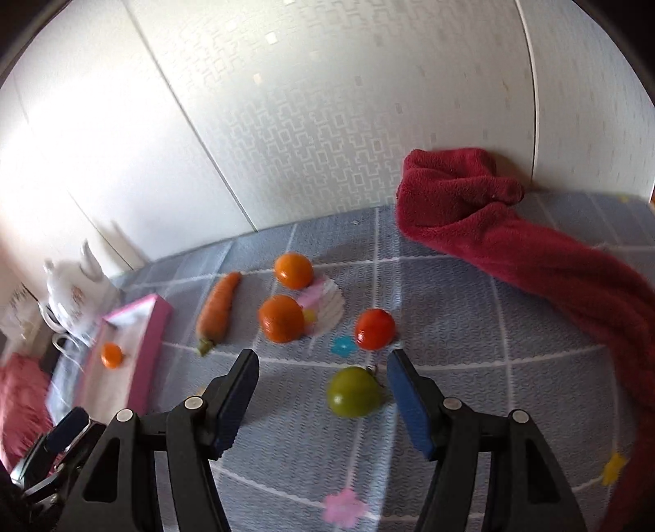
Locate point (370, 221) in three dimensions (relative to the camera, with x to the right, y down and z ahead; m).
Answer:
(0.055, -0.073, 0.276)

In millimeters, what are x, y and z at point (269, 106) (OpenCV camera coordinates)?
(-56, -189, 212)

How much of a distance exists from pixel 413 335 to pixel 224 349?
17.4cm

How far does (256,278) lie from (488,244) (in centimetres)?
23.5

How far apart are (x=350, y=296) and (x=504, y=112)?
26.1cm

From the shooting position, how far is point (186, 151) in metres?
0.259

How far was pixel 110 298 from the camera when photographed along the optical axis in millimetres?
373

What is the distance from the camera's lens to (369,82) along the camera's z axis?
181 millimetres

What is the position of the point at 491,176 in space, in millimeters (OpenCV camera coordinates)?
(142, -92, 161)

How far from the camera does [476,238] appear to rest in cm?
15.7

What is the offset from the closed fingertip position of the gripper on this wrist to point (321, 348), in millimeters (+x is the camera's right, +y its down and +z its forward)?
(-2, 13, 67)

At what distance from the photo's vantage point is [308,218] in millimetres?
328

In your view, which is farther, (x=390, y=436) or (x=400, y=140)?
(x=400, y=140)

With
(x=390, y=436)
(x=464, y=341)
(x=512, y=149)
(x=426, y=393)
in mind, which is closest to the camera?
(x=426, y=393)

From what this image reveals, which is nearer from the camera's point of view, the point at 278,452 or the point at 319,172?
the point at 278,452

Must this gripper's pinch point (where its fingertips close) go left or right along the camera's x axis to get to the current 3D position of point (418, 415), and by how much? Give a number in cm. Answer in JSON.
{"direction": "right", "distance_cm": 3.2}

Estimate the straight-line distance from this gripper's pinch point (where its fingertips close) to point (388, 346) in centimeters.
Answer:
6.8

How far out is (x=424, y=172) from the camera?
17.8cm

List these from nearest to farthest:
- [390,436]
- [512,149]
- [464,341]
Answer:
1. [390,436]
2. [464,341]
3. [512,149]

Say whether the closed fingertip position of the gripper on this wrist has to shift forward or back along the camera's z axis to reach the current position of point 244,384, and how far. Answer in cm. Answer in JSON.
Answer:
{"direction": "back", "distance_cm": 3.7}

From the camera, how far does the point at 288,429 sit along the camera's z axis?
0.528 feet

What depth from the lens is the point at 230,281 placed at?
0.904 ft

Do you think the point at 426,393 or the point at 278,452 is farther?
the point at 278,452

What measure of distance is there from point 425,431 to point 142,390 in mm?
291

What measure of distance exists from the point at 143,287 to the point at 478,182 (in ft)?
1.707

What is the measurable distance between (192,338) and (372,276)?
0.207m

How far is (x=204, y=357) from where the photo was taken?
23.1 centimetres
